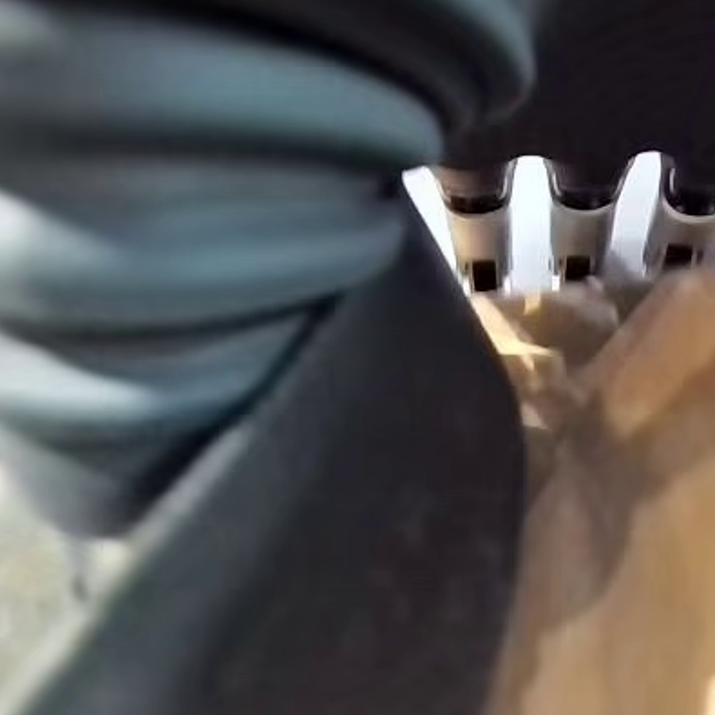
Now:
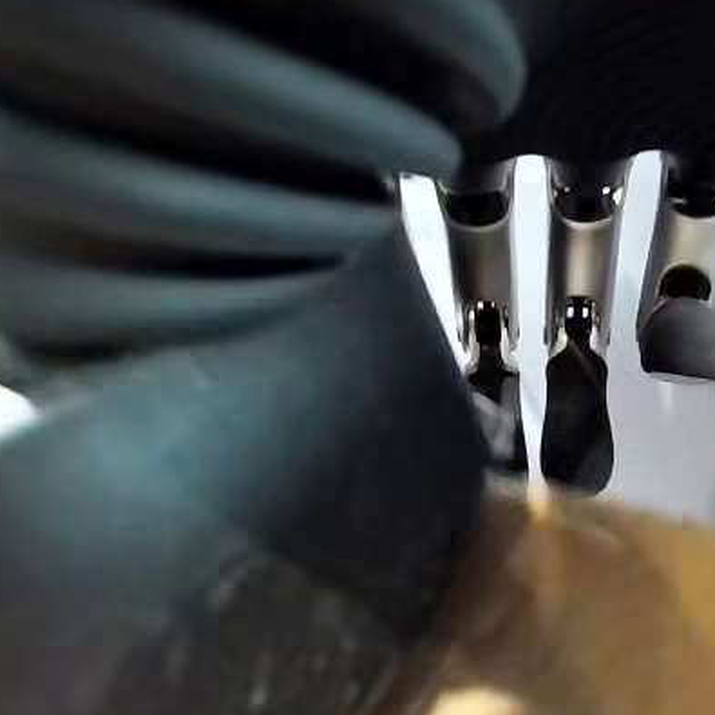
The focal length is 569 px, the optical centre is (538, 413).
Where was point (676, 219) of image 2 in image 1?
on the gripper
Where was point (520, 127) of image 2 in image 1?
on the gripper
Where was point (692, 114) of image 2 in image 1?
on the gripper
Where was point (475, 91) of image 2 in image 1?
on the gripper
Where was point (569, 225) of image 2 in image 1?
on the gripper
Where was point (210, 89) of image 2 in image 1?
on the gripper
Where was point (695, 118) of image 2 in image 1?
on the gripper
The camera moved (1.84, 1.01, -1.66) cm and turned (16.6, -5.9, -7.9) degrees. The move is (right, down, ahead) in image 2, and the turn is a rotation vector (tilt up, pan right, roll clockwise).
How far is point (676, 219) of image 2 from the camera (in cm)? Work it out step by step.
Match in image 1: it moves with the camera, so can't triangulate
Depth by eye ≈ 11.7 cm
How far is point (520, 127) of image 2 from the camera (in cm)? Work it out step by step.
Match in image 1: it moves with the camera, so can't triangulate
Depth by eye ≈ 7.7 cm
